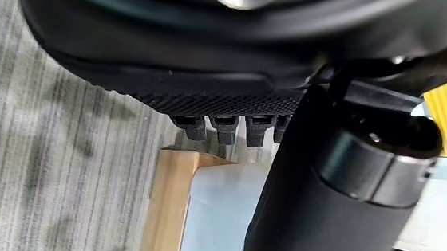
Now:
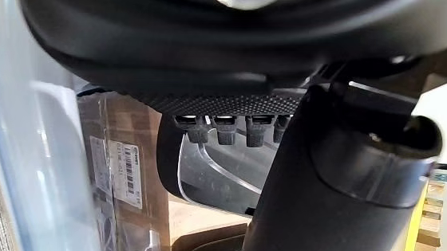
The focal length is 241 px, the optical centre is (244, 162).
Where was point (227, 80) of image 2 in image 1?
on the gripper
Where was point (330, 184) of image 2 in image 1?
on the gripper
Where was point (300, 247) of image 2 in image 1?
on the gripper
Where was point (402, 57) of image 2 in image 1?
on the gripper
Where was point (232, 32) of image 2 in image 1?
on the gripper
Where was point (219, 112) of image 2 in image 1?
on the gripper
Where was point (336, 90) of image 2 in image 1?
on the gripper
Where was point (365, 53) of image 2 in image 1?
on the gripper
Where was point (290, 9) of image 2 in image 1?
on the gripper
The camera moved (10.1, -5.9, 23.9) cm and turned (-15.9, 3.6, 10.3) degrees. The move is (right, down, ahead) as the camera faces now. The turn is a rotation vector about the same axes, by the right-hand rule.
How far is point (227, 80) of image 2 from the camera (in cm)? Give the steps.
Same point in image 1: it moves with the camera, so can't triangulate
Estimated depth ≈ 6.1 cm
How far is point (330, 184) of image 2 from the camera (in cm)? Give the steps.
Same point in image 1: it moves with the camera, so can't triangulate
Estimated depth ≈ 6.6 cm
